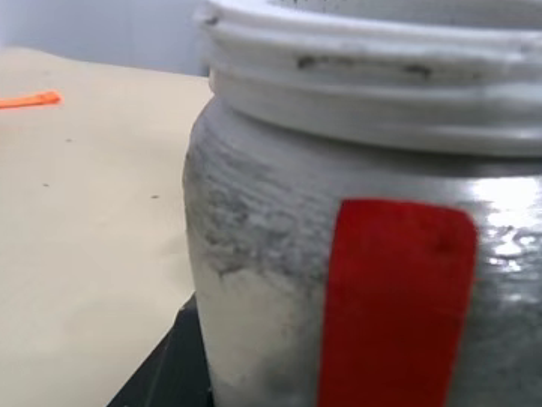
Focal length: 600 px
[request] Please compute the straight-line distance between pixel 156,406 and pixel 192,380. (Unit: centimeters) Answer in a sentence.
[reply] From pixel 156,406 to pixel 192,380 it is 0.5 cm.
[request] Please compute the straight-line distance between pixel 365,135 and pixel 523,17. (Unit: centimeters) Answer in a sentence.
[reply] From pixel 365,135 to pixel 523,17 it is 3.0 cm.
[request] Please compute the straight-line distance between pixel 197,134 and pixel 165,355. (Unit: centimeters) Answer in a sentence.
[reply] From pixel 197,134 to pixel 165,355 it is 2.7 cm.
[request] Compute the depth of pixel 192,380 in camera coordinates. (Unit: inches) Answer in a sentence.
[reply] The distance between the lens and pixel 192,380 is 2.6 in.
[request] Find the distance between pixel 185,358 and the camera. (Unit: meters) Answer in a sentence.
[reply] The camera is separated from pixel 185,358 by 0.071 m.
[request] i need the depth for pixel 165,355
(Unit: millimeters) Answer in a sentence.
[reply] From the viewpoint of this photo, pixel 165,355 is 72 mm away.
